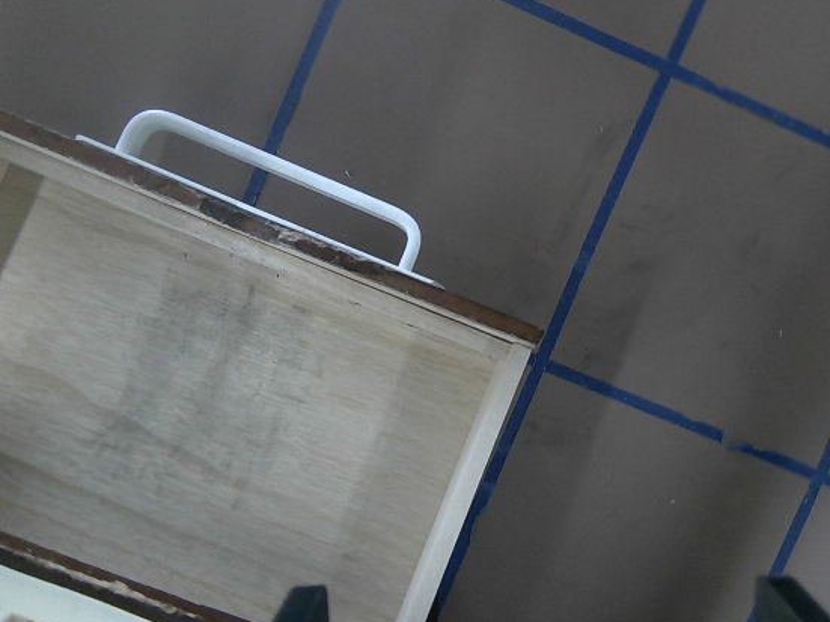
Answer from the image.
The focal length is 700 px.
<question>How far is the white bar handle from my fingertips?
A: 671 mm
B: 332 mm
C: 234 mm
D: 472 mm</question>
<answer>B</answer>
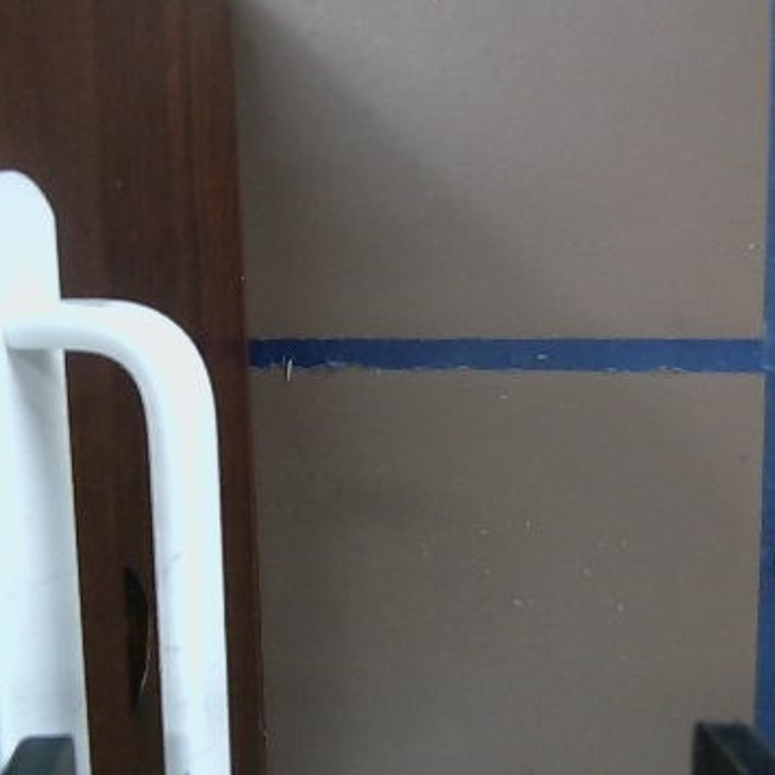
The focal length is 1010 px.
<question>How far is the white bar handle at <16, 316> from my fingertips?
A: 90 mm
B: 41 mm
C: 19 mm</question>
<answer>A</answer>
